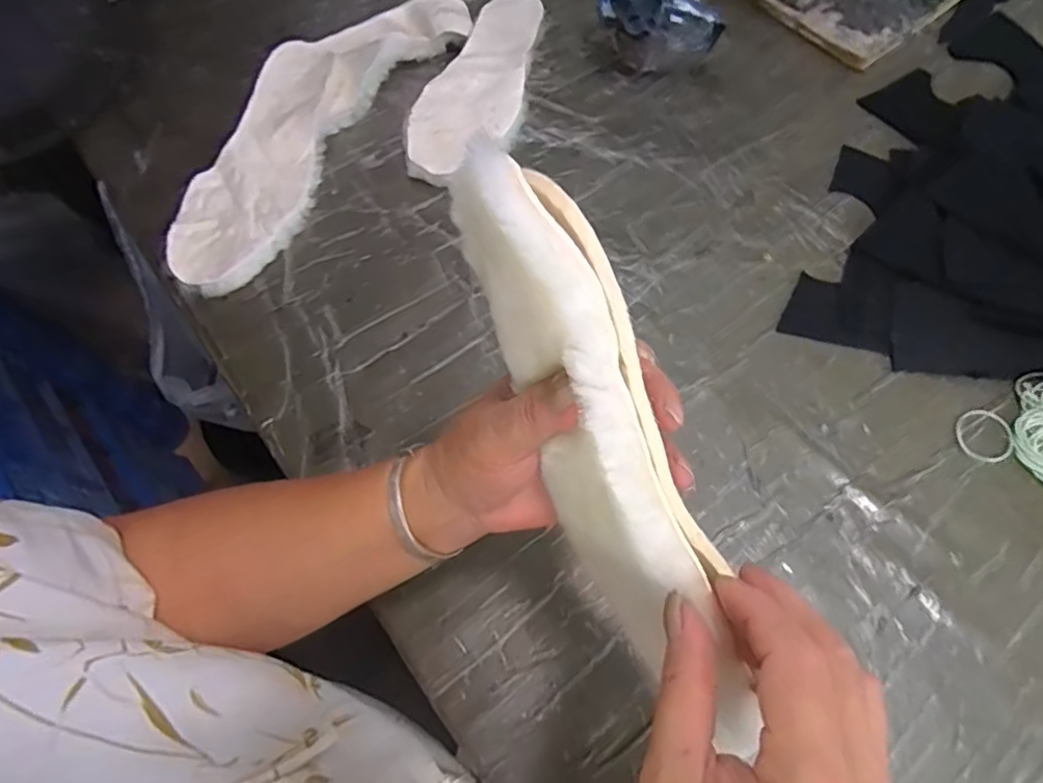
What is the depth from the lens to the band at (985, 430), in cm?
47.4
